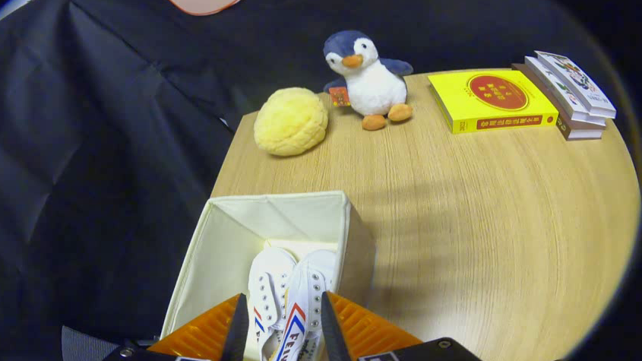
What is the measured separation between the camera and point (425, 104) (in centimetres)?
49.2

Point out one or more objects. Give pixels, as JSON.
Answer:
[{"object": "red circle", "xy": [491, 100]}]

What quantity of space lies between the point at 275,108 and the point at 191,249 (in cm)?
34.1

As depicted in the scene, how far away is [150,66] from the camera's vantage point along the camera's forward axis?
2.220ft

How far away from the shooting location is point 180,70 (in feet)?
2.426

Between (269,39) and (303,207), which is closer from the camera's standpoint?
(303,207)

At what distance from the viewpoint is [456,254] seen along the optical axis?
0.987ft

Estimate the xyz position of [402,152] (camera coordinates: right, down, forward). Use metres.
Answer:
(0.152, -0.061, 0.445)

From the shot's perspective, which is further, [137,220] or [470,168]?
[137,220]

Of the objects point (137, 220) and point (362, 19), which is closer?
point (362, 19)

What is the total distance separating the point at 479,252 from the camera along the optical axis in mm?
288

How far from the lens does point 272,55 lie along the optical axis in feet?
2.293

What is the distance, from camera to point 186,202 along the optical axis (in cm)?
92.0

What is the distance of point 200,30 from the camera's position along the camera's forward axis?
23.91 inches

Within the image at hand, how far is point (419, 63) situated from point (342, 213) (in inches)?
24.57

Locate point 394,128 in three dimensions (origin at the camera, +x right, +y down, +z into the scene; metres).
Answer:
(0.152, -0.120, 0.485)

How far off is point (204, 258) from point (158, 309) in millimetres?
771

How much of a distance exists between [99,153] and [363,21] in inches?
36.99
